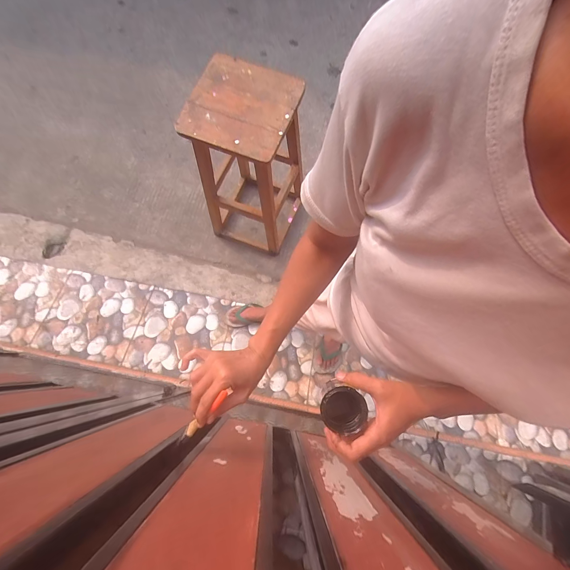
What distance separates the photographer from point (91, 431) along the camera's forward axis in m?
0.46

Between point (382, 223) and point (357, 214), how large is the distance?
5.3 centimetres

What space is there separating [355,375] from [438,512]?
0.24 m

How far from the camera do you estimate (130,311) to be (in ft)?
4.42

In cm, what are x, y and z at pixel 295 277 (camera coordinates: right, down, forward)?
(1.5, -1.2, 43.2)

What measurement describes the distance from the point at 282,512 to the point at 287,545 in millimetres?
92

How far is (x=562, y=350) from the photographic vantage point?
0.660 feet

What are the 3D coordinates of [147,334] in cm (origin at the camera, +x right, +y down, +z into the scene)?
(-61.1, 21.9, 130.2)

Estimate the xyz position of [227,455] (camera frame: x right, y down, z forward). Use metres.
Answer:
(-0.093, 0.273, 0.470)

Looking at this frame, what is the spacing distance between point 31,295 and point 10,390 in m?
0.96

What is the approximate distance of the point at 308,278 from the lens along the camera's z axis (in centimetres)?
43.6

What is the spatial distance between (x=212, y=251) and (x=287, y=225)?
1.323ft

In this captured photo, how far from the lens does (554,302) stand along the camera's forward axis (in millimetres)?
183

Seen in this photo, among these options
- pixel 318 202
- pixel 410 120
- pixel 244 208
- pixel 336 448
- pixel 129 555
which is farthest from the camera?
pixel 244 208

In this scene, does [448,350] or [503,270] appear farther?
[448,350]

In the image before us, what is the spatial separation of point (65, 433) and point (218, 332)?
90.3 cm

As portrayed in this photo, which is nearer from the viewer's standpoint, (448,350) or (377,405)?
(448,350)

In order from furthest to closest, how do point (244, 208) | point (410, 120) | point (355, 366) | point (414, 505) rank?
point (355, 366) → point (244, 208) → point (414, 505) → point (410, 120)

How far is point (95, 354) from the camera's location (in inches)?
49.29

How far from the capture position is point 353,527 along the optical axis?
314mm

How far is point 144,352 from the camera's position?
50.23 inches

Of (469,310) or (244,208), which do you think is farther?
(244,208)

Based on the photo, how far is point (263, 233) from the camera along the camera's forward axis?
59.30 inches
